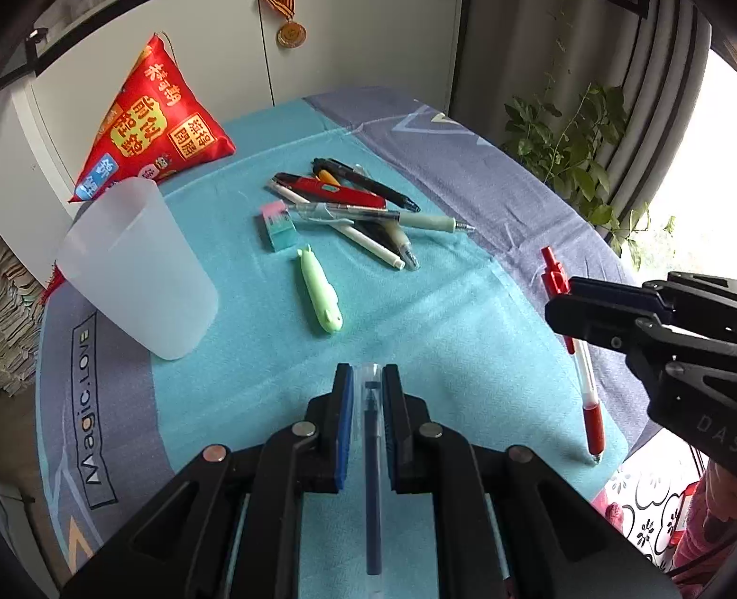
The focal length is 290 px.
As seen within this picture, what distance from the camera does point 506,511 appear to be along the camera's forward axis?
53 mm

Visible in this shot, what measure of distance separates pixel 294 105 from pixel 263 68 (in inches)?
9.14

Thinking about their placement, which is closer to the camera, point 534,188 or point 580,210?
point 534,188

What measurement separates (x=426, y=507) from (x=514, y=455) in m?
0.081

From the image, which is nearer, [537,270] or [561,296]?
[561,296]

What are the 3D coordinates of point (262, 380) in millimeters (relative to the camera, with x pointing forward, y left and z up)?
(151, 60, -46)

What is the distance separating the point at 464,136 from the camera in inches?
12.01

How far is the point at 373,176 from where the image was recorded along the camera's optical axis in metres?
0.254

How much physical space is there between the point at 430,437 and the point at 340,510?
0.083m

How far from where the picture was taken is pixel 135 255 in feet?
0.324

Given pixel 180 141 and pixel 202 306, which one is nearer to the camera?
pixel 202 306

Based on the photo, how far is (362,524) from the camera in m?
0.111

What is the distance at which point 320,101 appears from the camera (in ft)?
1.233

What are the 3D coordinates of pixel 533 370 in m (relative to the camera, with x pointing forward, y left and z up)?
(0.153, -0.101, -0.044)

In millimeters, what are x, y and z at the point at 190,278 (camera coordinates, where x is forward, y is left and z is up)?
(145, 102, 12)

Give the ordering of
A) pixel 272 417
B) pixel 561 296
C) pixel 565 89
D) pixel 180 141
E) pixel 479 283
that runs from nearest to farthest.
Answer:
1. pixel 561 296
2. pixel 272 417
3. pixel 479 283
4. pixel 180 141
5. pixel 565 89

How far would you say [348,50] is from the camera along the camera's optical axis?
492 millimetres

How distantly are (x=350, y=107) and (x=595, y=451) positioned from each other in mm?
464

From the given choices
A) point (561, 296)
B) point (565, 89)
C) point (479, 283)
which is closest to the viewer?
point (561, 296)

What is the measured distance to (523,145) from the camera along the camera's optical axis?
0.430 m

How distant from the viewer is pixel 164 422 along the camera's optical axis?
133 millimetres

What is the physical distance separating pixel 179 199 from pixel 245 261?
14.1 centimetres

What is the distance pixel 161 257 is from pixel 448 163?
10.64 inches
